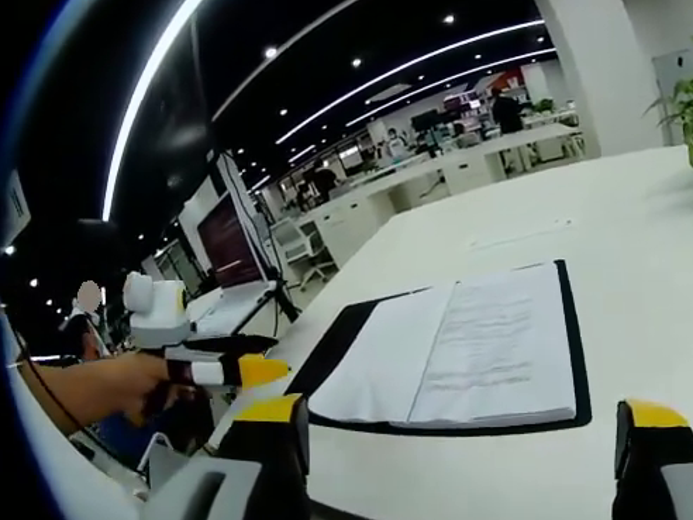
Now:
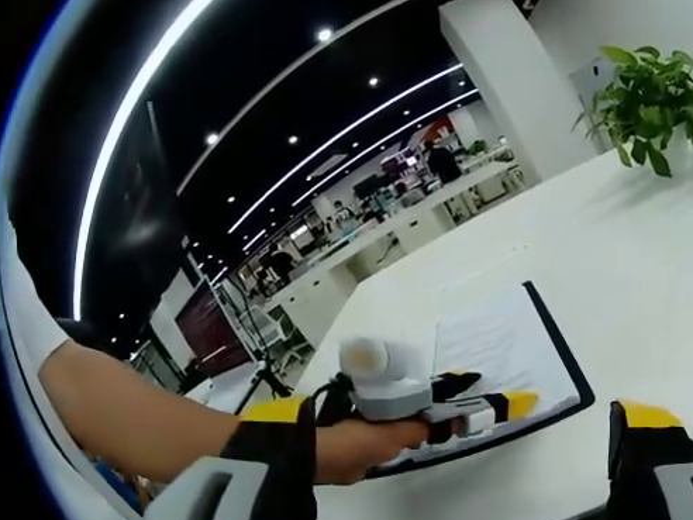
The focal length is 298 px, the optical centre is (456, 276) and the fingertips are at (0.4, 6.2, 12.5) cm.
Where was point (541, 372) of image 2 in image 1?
[544, 368]
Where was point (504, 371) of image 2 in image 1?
[508, 355]
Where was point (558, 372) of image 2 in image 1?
[562, 374]
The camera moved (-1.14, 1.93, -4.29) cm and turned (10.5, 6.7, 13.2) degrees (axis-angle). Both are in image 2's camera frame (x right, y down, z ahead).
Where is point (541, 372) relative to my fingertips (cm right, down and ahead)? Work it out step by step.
Same point in image 1: (544, 368)
Lens distortion: small
With the camera's turn undone = (544, 368) rotated by (-10.5, -6.7, -13.2) degrees = (538, 407)
Parallax in y = 407 − 372 = 35 px
Pixels from centre = 407 − 276 = 131 px
Depth = (focal length × move down − pixels from centre × move ahead) ÷ parallax = (298 × 1.93 − 131 × (-4.29)) ÷ 35 = (575.14 − (-561.99)) ÷ 35 = 1137.13 ÷ 35 = 32.5 cm
Right of the camera ≈ 9.9 cm
Down from the camera ≈ 11.3 cm
Offset = (right, down, depth) − fingertips = (9.9, 11.3, 32.5) − (0.4, 6.2, 12.5) = (9.5, 5.1, 20.0) cm
If I closed now, would that point be between the fingertips? no
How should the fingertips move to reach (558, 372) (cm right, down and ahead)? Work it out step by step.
Same point in image 1: (562, 374)
Lens distortion: small
With the camera's turn undone = (562, 374) rotated by (-10.5, -6.7, -13.2) degrees = (557, 409)
Parallax in y = 409 − 372 = 37 px
Pixels from centre = 409 − 276 = 133 px
Depth = (focal length × move down − pixels from centre × move ahead) ÷ parallax = (298 × 1.93 − 133 × (-4.29)) ÷ 37 = (575.14 − (-570.57)) ÷ 37 = 1145.71 ÷ 37 = 31.0 cm
Right of the camera ≈ 11.5 cm
Down from the camera ≈ 10.9 cm
Offset = (right, down, depth) − fingertips = (11.5, 10.9, 31.0) − (0.4, 6.2, 12.5) = (11.1, 4.7, 18.5) cm
If I closed now, would that point be between the fingertips? no
